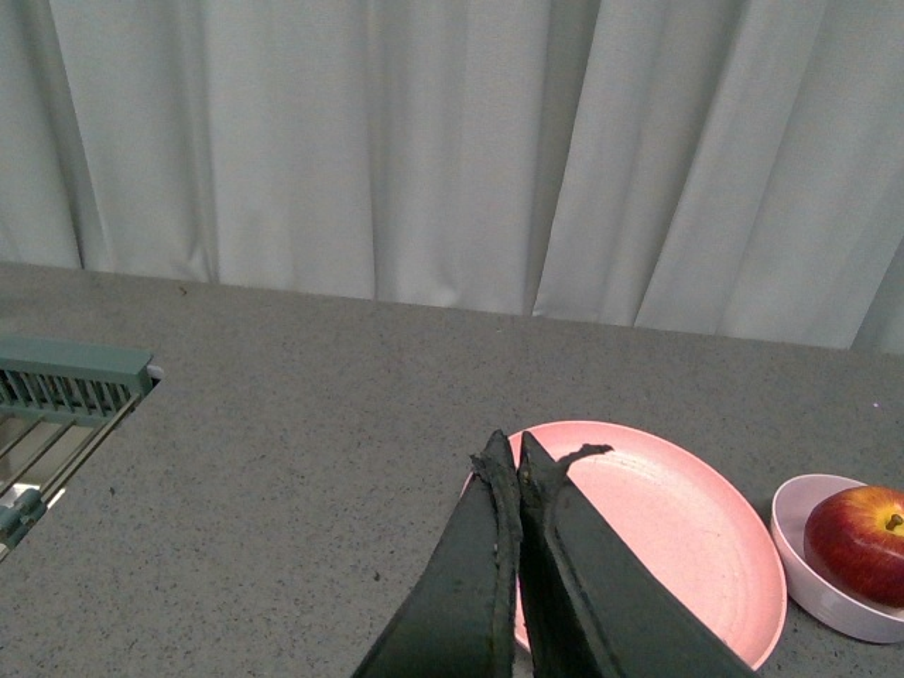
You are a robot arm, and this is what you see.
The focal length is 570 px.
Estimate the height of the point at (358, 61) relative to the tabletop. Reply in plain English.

It's 282 millimeters up.

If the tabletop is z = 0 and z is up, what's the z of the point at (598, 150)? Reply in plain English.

It's 217 millimeters up.

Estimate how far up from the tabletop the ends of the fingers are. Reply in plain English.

I'd estimate 286 millimeters.

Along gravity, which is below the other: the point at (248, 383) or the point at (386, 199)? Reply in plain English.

It's the point at (248, 383).

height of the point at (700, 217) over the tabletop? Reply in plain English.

It's 155 millimeters up.

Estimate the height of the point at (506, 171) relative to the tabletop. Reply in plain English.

Its height is 185 millimeters.

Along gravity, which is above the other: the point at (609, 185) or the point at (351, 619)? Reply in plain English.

The point at (609, 185) is higher.

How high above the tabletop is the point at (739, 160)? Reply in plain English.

Its height is 218 millimeters.

